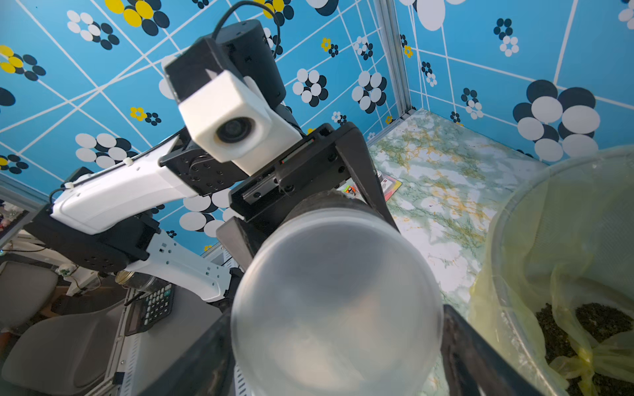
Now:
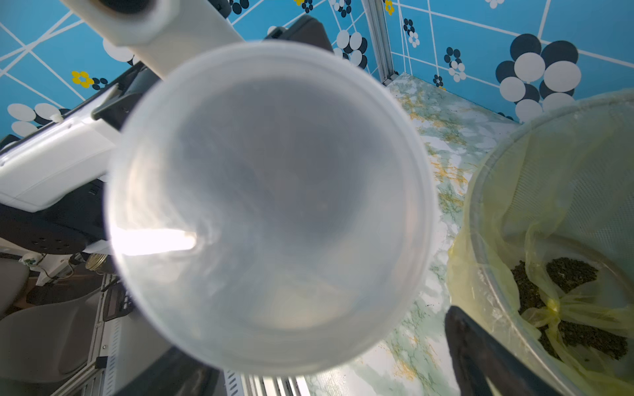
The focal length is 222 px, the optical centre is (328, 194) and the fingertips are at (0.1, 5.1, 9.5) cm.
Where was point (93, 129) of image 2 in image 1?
[157, 173]
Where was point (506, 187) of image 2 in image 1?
[527, 230]
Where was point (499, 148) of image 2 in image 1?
[519, 192]
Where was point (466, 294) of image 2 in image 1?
[490, 336]
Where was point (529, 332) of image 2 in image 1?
[556, 382]
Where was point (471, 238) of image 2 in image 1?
[493, 280]
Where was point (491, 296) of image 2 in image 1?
[516, 341]
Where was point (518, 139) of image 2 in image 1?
[537, 185]
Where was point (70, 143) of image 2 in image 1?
[135, 182]
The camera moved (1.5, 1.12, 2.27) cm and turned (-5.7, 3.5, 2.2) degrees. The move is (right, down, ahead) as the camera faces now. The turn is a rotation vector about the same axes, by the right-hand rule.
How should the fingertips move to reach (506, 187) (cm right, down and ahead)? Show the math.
Same point in image 1: (527, 230)
Lens distortion: small, but non-square pixels can throw off triangulation
Depth by eye: about 25.2 cm
Right of the camera = (x - centre x) * depth / focal length = (506 - 328) * 25.2 / 222 = 20.2 cm
Down from the camera = (y - centre y) * depth / focal length = (187 - 194) * 25.2 / 222 = -0.8 cm
Offset = (right, down, depth) - fingertips = (20.2, -0.8, 25.2) - (0.1, 5.1, 9.5) = (20.1, -5.9, 15.7) cm
Between the fingers? no
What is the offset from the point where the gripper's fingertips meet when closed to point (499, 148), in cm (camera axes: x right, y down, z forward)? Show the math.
Same point in image 1: (519, 192)
Lens distortion: small, but non-square pixels can throw off triangulation
Depth by eye: about 22.9 cm
Right of the camera: about 17.6 cm
Down from the camera: about -4.4 cm
Offset = (right, down, depth) - fingertips = (17.6, -4.4, 22.9) - (0.1, 5.1, 9.5) = (17.5, -9.5, 13.4) cm
Between the fingers? no
